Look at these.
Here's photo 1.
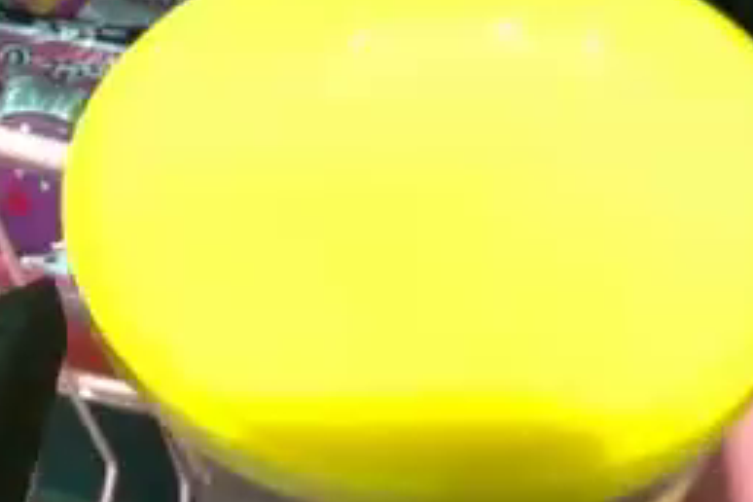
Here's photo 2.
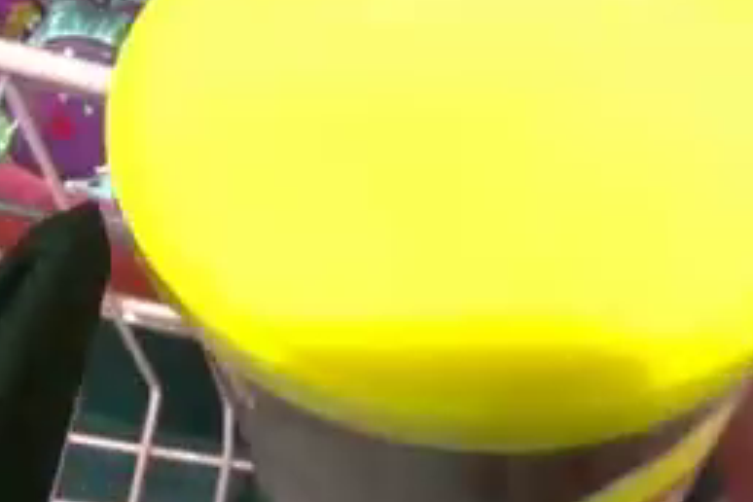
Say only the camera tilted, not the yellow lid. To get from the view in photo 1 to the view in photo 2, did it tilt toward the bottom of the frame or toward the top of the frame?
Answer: Toward the bottom of the frame
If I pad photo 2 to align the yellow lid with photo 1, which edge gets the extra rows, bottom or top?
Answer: Top
